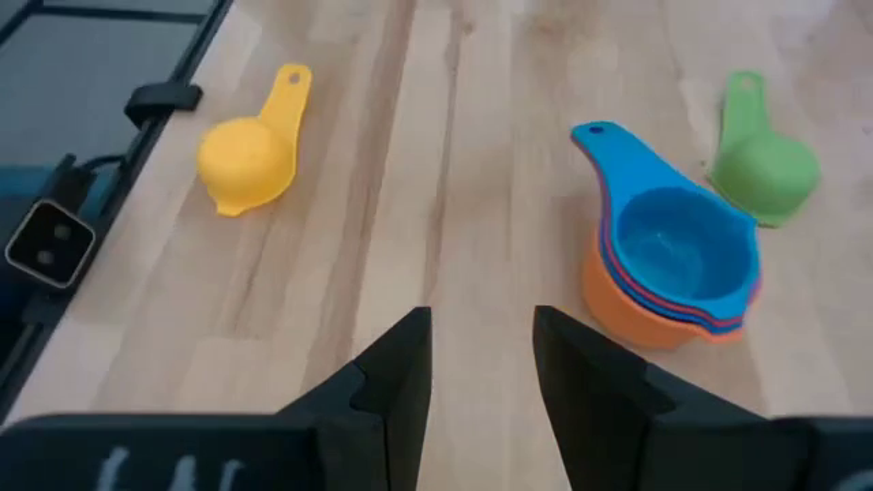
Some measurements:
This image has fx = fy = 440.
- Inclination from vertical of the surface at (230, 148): 82°
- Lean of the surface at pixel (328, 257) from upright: 90°
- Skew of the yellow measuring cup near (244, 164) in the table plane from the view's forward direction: 19°
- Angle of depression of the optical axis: 60°
